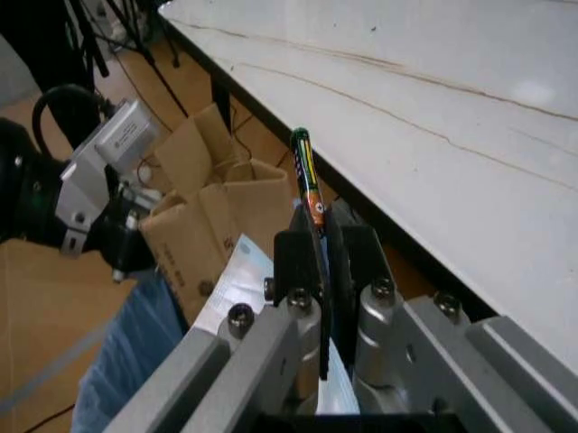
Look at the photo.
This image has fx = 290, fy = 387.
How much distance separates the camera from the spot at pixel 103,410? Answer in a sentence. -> The z-distance from the camera to the spot at pixel 103,410 is 0.23 metres.
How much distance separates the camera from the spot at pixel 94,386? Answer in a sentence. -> The z-distance from the camera to the spot at pixel 94,386 is 0.23 metres.
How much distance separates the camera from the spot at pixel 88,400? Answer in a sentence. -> The z-distance from the camera to the spot at pixel 88,400 is 0.23 metres.
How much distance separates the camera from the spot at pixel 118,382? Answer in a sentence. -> The z-distance from the camera to the spot at pixel 118,382 is 0.25 metres.
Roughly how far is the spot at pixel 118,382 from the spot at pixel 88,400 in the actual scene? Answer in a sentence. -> The spot at pixel 118,382 and the spot at pixel 88,400 sit about 0.02 metres from each other.
